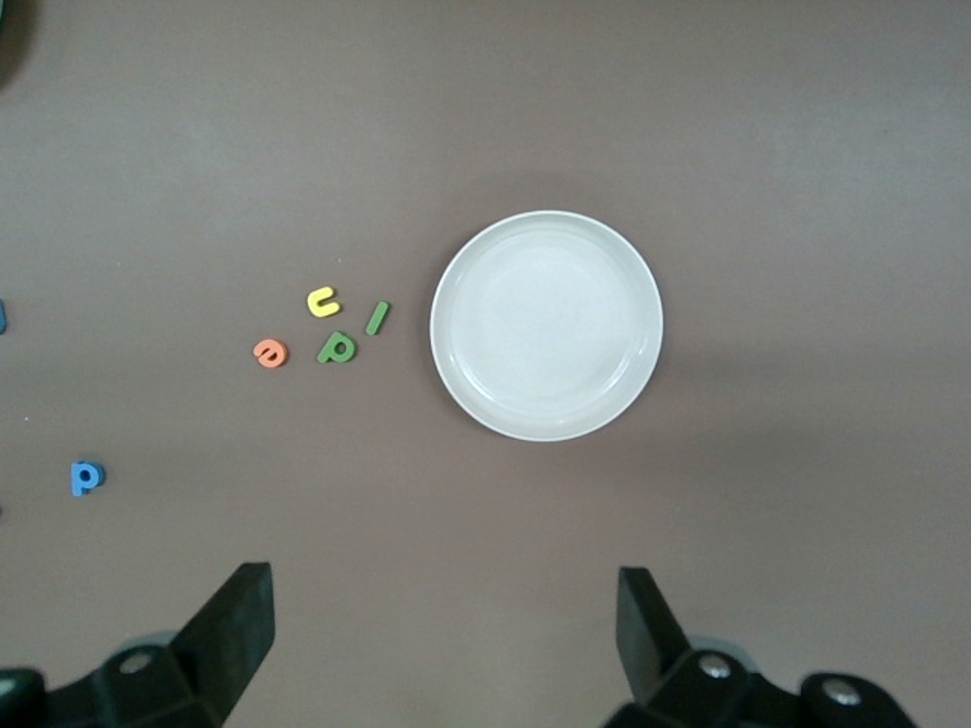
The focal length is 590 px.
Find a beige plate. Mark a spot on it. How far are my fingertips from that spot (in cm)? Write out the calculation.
Where the fingertips would meet: pixel (450, 580), depth ≈ 16.4 cm
Beige plate: pixel (546, 325), depth ≈ 52.1 cm
Ahead = object depth - fingertip depth = 52.1 - 16.4 = 35.7 cm
Right of the fingertips ≈ 6.2 cm
Down from the fingertips ≈ -9.6 cm
Total distance = √(ahead² + right² + down²) = √(35.7² + 6.2² + (-9.6)²) = 37.5 cm
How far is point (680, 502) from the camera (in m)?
0.560
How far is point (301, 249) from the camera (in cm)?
50.8
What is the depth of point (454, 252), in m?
0.510
